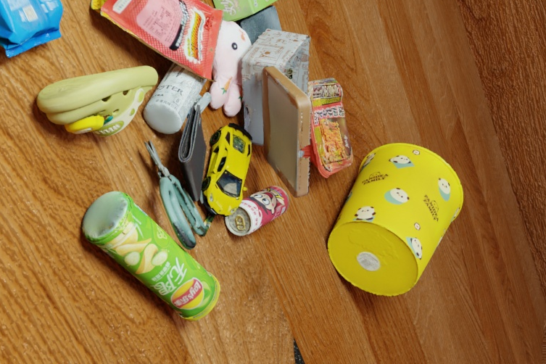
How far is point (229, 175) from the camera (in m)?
1.022
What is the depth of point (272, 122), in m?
1.022
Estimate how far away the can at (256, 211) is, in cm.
109.6
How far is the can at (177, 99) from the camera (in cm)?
97.5
